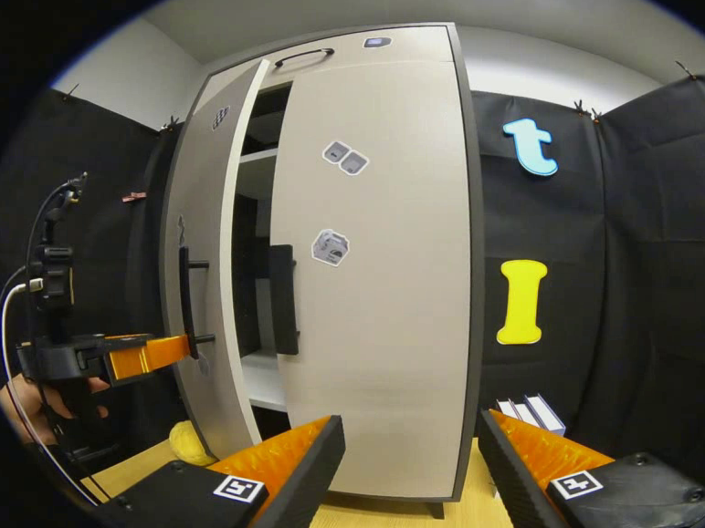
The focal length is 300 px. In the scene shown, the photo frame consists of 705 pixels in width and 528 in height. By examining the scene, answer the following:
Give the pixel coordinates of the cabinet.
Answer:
(367, 43)

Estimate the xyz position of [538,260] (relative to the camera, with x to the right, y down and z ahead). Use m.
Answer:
(0.611, -0.025, 0.833)

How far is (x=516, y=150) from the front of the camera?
0.860 metres

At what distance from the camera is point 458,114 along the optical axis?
326mm

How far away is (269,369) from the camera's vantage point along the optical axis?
22.88 inches

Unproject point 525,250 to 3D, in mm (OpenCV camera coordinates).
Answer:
(564, -61, 845)

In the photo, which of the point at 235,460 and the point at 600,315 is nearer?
the point at 235,460

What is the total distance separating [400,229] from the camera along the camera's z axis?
342mm

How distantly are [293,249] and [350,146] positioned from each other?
0.170 metres

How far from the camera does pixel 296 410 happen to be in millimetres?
374

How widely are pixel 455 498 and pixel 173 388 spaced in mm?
825

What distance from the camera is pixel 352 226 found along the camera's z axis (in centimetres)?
35.6

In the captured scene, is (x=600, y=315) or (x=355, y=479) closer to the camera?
(x=355, y=479)

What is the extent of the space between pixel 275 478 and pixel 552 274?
40.14 inches

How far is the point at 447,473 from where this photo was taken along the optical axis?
1.057 feet

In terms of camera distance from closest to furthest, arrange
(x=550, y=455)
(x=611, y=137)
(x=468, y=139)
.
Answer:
1. (x=550, y=455)
2. (x=468, y=139)
3. (x=611, y=137)

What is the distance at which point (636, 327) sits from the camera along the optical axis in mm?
572

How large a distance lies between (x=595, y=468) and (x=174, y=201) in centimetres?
55.8
